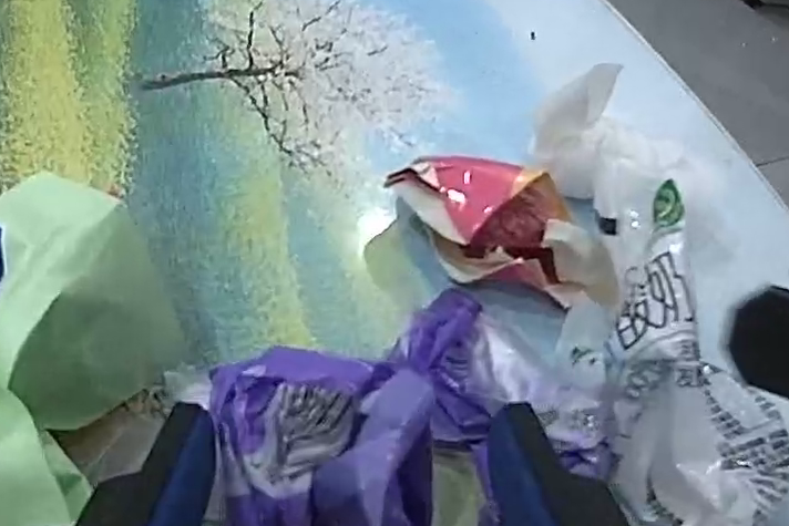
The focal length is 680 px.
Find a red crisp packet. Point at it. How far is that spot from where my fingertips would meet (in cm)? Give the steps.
Where the fingertips would meet: pixel (352, 417), depth ≈ 13.1 cm
Red crisp packet: pixel (501, 220), depth ≈ 18.0 cm
Forward = object depth − fingertip depth = 18.0 − 13.1 = 4.9 cm
Right of the fingertips ≈ 4.0 cm
Down from the fingertips ≈ -4.0 cm
Distance = √(forward² + right² + down²) = √(4.9² + 4.0² + (-4.0)²) = 7.5 cm
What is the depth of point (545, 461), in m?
0.096
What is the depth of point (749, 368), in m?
0.105
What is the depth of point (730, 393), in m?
0.163
